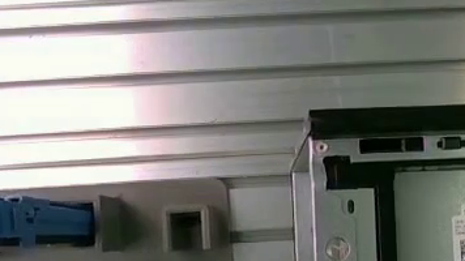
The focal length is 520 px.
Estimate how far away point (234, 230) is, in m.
0.375
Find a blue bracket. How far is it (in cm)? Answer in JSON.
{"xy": [25, 221], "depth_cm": 24.1}
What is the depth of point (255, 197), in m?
0.376
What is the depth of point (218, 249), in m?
0.369
